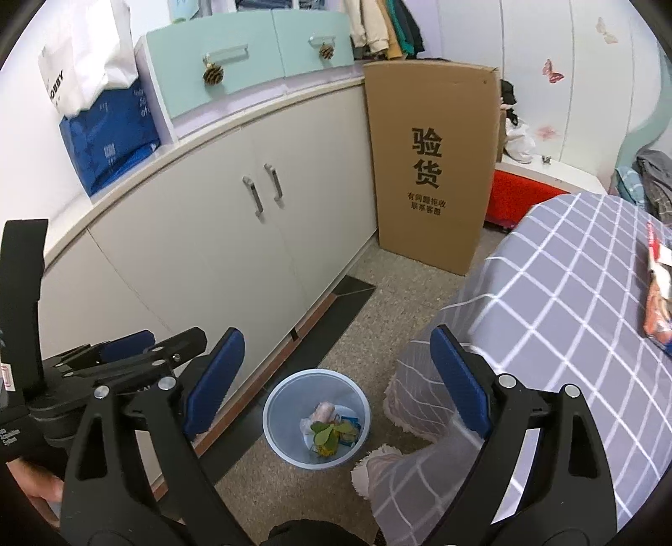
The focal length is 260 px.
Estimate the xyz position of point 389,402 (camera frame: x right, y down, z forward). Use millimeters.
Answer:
(128, 349, 545)

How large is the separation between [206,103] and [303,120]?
0.268m

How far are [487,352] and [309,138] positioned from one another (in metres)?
0.693

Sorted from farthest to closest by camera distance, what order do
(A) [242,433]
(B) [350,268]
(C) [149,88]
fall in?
(B) [350,268] > (A) [242,433] > (C) [149,88]

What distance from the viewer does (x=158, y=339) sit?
1.511ft

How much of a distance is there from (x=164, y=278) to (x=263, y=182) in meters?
0.323

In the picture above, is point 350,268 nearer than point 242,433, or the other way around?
point 242,433

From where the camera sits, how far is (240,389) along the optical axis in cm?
75.0

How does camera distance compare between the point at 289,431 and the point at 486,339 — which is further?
the point at 289,431

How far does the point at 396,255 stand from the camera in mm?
1195

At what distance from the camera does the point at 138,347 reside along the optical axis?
160 mm

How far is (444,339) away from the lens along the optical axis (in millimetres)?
98

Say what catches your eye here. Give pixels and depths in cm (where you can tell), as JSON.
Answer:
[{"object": "speckled floor", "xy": [370, 311], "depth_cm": 99.7}, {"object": "checked tabletop", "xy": [559, 286]}]

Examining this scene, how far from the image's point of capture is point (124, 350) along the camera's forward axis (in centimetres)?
14.7

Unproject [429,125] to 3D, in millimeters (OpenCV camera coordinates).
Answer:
(298, -429, 722)

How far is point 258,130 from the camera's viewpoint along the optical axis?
52.9 centimetres

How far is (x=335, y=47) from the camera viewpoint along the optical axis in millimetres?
698

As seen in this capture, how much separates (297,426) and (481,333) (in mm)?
726
